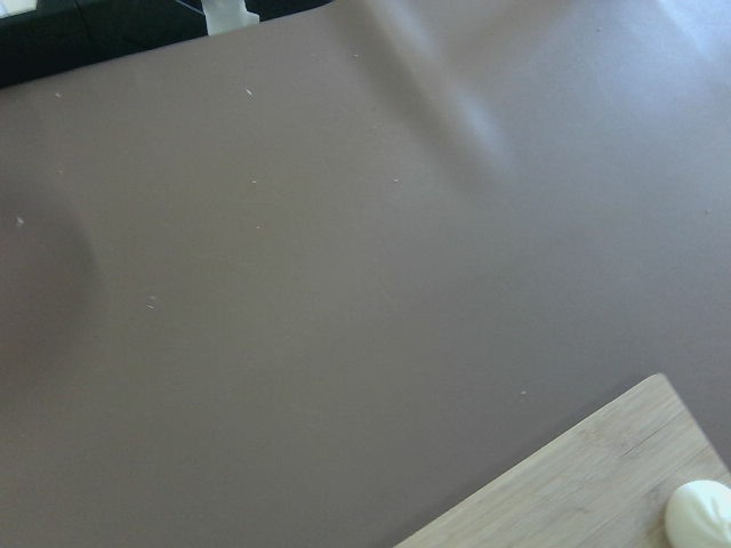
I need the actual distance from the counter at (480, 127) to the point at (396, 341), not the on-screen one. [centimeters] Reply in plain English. The distance is about 23.8 cm.
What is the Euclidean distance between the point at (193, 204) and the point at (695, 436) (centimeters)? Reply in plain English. 44.8 cm or so.
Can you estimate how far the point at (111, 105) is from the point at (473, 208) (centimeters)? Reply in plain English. roughly 35.2 cm
